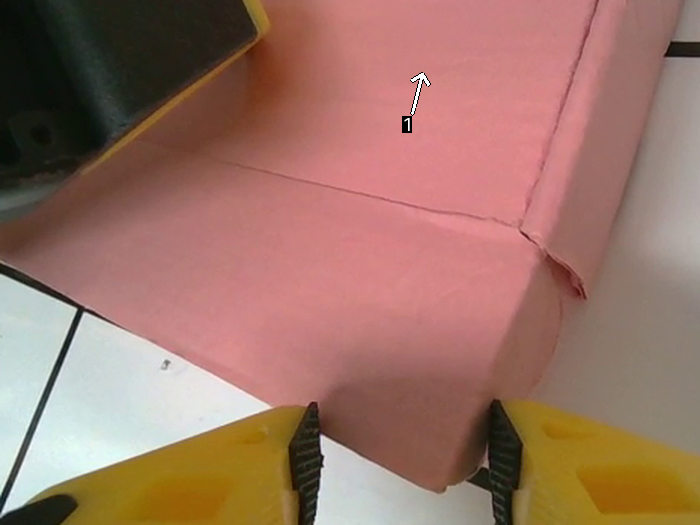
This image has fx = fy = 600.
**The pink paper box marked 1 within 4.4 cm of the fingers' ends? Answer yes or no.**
no

